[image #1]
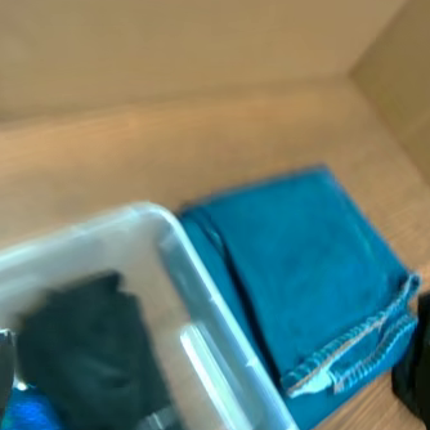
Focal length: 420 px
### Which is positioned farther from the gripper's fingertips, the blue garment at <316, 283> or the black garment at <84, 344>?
blue garment

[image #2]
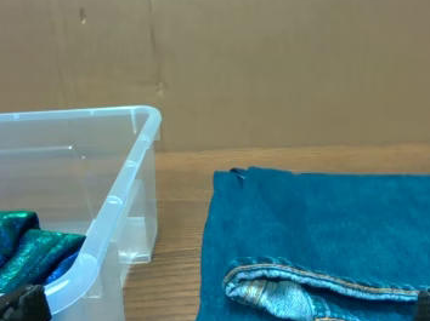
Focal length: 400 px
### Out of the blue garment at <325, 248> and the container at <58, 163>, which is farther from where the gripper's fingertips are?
container

